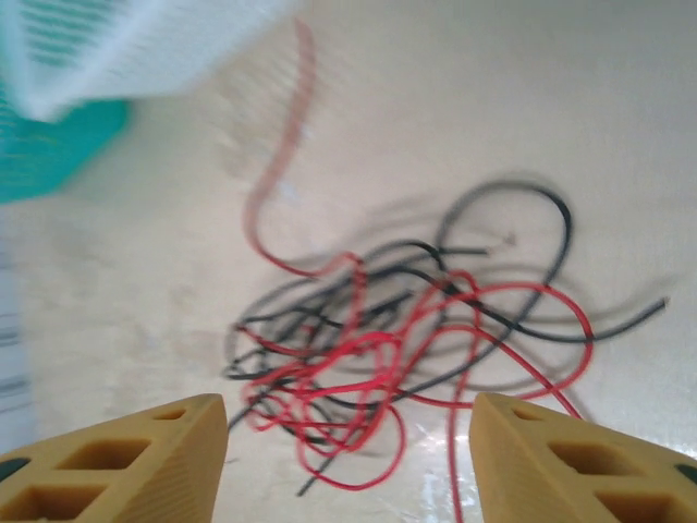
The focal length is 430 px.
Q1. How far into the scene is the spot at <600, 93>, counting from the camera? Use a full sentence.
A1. The distance between the lens and the spot at <600, 93> is 0.187 m.

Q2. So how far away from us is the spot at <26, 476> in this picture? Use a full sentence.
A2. The estimated depth of the spot at <26, 476> from the camera is 0.060 m.

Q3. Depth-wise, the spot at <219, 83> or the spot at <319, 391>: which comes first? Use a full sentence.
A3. Comparing the spot at <219, 83> and the spot at <319, 391>, the smaller distance from the camera belongs to the spot at <319, 391>.

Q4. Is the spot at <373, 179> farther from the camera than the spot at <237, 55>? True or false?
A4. false

